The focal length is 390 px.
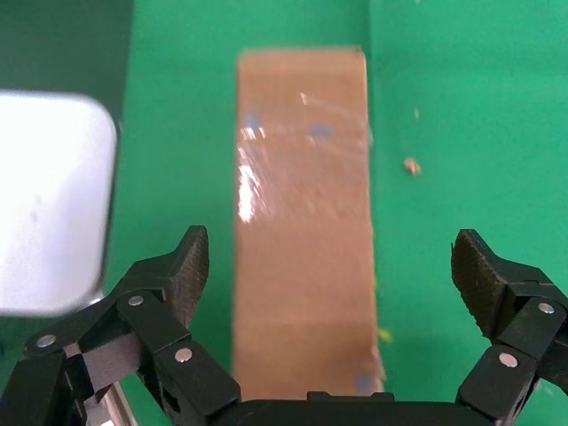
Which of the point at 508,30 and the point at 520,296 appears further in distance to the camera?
the point at 508,30

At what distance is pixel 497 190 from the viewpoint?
390 millimetres

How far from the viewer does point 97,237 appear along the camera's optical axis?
16.92 inches

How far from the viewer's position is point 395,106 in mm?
421

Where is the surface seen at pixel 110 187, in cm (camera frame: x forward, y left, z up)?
(44.2, 19.2, 2.8)

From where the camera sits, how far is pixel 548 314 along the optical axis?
94mm

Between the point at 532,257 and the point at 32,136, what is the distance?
1.856 feet

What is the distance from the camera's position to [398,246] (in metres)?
0.390

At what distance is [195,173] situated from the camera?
42.5 centimetres

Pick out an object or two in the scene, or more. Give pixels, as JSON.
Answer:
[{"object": "cardboard box", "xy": [303, 221]}]

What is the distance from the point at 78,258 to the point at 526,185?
48.1 cm

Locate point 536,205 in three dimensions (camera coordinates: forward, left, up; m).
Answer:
(0.382, -0.261, 0.008)

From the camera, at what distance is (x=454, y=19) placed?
0.433 meters

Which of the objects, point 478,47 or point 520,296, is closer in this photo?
point 520,296

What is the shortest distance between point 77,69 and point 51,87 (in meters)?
0.039

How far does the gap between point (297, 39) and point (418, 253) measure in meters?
0.279

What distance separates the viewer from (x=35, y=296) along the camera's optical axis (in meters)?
0.424
